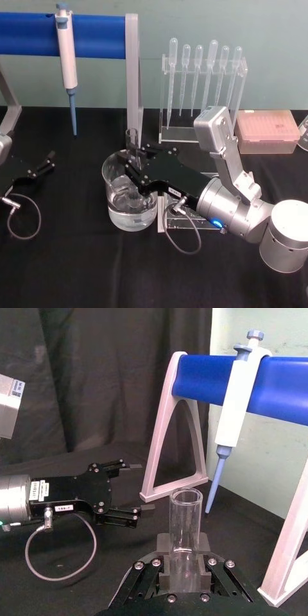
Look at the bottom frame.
In camera coordinates, the tube located at (185,523) has a depth of 136 mm.
The range from the camera to the point at (282,438) is 714 mm.
The depth of the point at (36,560) minus the depth of the point at (215,599) comes out to 268 mm.
In this image, the depth of the point at (194,453) is roughly 556 mm.
